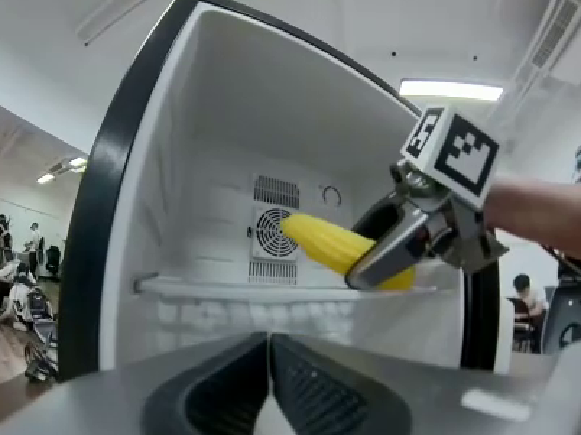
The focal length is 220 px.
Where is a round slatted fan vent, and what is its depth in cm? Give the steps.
Position in the image: (275, 243)
Endpoints: (270, 208), (279, 258)
Apparent size = √((279 - 270)² + (258 - 208)²) = 51 px
Actual size ≈ 8.8 cm
Depth = focal length × actual size / apparent size = 220 × 8.8 / 51 = 38.0 cm
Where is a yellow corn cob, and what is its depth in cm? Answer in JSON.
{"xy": [333, 246], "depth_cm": 21.2}
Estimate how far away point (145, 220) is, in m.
0.134
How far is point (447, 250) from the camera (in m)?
0.190
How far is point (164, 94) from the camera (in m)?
0.119
